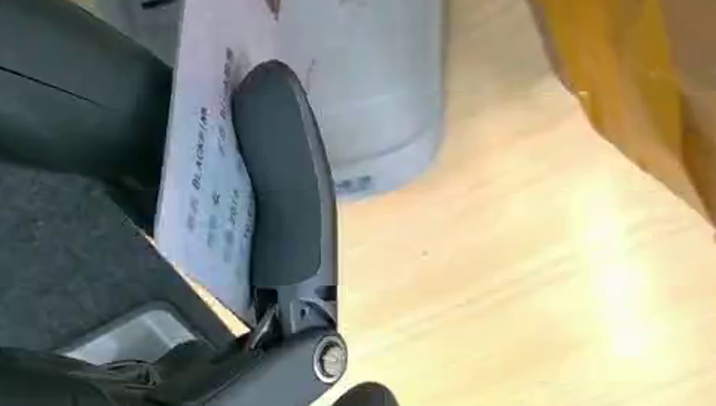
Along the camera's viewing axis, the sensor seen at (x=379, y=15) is 166 millimeters out.
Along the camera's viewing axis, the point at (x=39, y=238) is 1071 millimeters out.
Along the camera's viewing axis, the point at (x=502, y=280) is 282 millimeters out.
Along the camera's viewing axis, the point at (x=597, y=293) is 307 millimeters out.
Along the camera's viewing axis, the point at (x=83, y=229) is 1082 millimeters out.
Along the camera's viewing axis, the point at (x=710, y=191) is 154 millimeters out.
